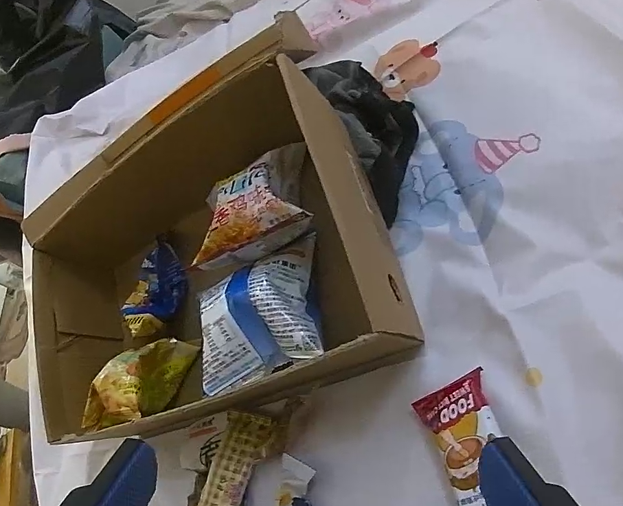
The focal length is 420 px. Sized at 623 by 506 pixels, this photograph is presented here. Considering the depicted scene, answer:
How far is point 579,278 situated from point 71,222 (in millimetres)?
379

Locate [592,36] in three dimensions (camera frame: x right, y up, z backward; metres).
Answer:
(0.219, 0.187, -0.252)

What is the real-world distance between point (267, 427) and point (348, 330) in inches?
3.40

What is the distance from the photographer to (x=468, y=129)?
12.23 inches

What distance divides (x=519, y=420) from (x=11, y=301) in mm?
2994

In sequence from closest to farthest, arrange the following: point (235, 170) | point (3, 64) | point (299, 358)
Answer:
1. point (299, 358)
2. point (235, 170)
3. point (3, 64)

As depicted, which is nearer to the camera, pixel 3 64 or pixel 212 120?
pixel 212 120

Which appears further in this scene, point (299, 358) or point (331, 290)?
point (331, 290)

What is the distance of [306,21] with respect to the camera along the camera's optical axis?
564mm

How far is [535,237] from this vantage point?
0.239 metres

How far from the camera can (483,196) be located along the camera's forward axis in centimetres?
27.6

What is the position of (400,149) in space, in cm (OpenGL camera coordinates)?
(7.2, 8.7, -33.8)

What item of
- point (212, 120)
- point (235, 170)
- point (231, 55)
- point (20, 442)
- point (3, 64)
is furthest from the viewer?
point (20, 442)

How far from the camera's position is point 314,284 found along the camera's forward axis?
0.965 feet

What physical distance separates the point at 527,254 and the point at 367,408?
0.455 feet

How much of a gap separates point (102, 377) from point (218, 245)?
13.7 cm

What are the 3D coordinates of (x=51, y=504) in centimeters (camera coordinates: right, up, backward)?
(-32.4, -29.0, -37.6)

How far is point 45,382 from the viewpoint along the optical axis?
28.9cm

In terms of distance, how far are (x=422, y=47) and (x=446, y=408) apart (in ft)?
1.178

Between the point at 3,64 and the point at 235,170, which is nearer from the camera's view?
the point at 235,170

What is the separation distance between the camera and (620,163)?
217 mm

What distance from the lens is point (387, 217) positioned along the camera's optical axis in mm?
306

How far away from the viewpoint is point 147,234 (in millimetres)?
384
